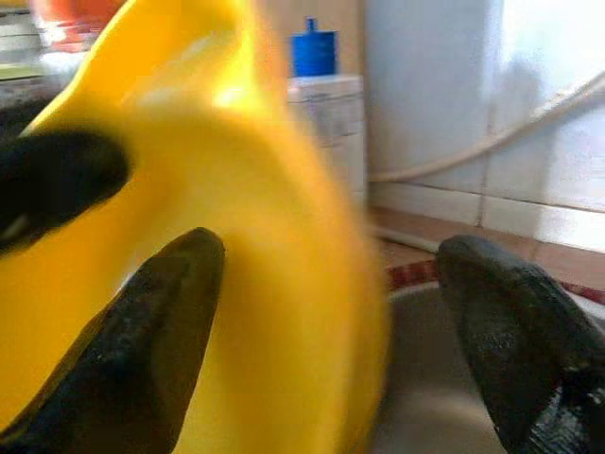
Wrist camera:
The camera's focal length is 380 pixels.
Q: Can you tell how far the point at <594, 266> is from the camera?
A: In camera coordinates, the point at <594, 266> has a depth of 32.1 cm.
Q: Roughly how far is the point at <158, 257> from the point at <538, 132> in the actual scene?
A: distance from the point at <158, 257> to the point at <538, 132> is roughly 35.7 cm
Q: Judging from the image, how far is the point at <511, 272> from the point at <525, 146>?
A: As the crow flies, the point at <511, 272> to the point at <525, 146> is 32.6 cm.
Q: The point at <525, 146> is how far from the camera?
A: Relative to the camera, the point at <525, 146> sits at a depth of 34.2 cm.
Q: Say the depth of the point at <158, 257>.
A: From the lens, the point at <158, 257> is about 7.9 cm away.
Q: What is the depth value of the point at <511, 272>?
A: The point at <511, 272> is at a depth of 7.1 cm.
Q: Are the camera and the point at <467, 139> separated by more than 20 cm?
A: yes
